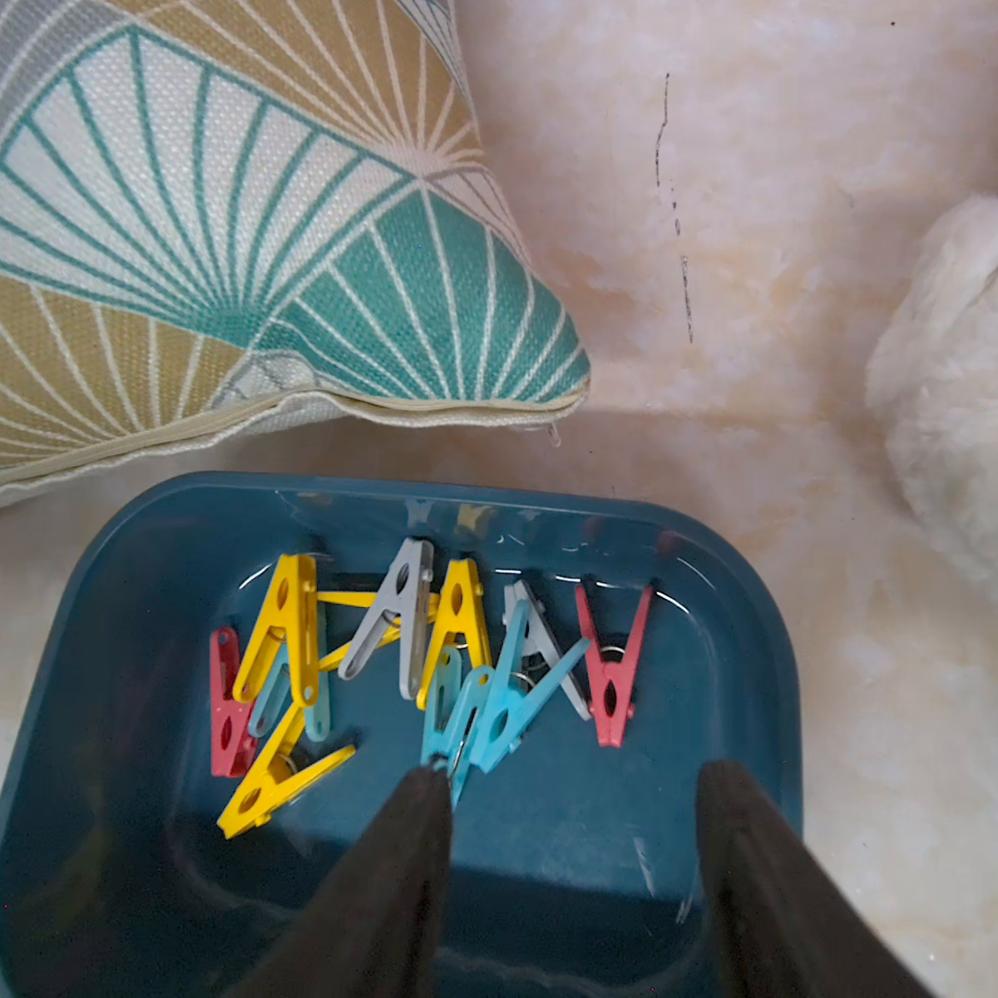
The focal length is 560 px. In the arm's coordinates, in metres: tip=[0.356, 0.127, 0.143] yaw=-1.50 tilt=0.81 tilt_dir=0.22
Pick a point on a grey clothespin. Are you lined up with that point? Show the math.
Grey clothespin: pixel (536, 642)
Where the gripper would land if it went straight down: (621, 748)
Gap right in the picture ≈ -0.031 m
Gap up in the picture ≈ 0.036 m
Picture right, in the arm's axes = (cos(yaw), sin(yaw)) = (cos(-1.50), sin(-1.50)) = (0.071, -0.997)
Picture up, in the arm's axes = (-sin(yaw), cos(yaw)) = (0.997, 0.071)
Move = gap right · picture right + gap up · picture up = -0.031 · (0.071, -0.997) + 0.036 · (0.997, 0.071) = (0.034, 0.033) m
Goal = tip + move = (0.356, 0.127) + (0.034, 0.033) = (0.390, 0.160) m
Length of the move = √(0.034² + 0.033²) = 0.047 m
Lined up (within 0.02 m)? 0.047 ≥ 0.02, so no
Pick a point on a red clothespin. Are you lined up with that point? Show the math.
Red clothespin: pixel (608, 674)
Where the gripper would land if it went straight down: (621, 748)
Gap right in the picture ≈ -0.003 m
Gap up in the picture ≈ 0.025 m
Picture right, in the arm's axes = (cos(yaw), sin(yaw)) = (cos(-1.50), sin(-1.50)) = (0.071, -0.997)
Picture up, in the arm's axes = (-sin(yaw), cos(yaw)) = (0.997, 0.071)
Move = gap right · picture right + gap up · picture up = -0.003 · (0.071, -0.997) + 0.025 · (0.997, 0.071) = (0.025, 0.005) m
Goal = tip + move = (0.356, 0.127) + (0.025, 0.005) = (0.381, 0.132) m
Length of the move = √(0.025² + 0.005²) = 0.025 m
Lined up (within 0.02 m)? 0.025 ≥ 0.02, so no
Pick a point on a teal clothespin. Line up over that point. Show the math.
Teal clothespin: pixel (508, 712)
Where the gripper would land if it went straight down: (621, 748)
Gap right in the picture ≈ -0.039 m
Gap up in the picture ≈ 0.013 m
Picture right, in the arm's axes = (cos(yaw), sin(yaw)) = (cos(-1.50), sin(-1.50)) = (0.071, -0.997)
Picture up, in the arm's axes = (-sin(yaw), cos(yaw)) = (0.997, 0.071)
Move = gap right · picture right + gap up · picture up = -0.039 · (0.071, -0.997) + 0.013 · (0.997, 0.071) = (0.010, 0.040) m
Goal = tip + move = (0.356, 0.127) + (0.010, 0.040) = (0.366, 0.167) m
Length of the move = √(0.010² + 0.040²) = 0.041 m
Lined up to begin with (within 0.02 m)? 0.041 ≥ 0.02, so no
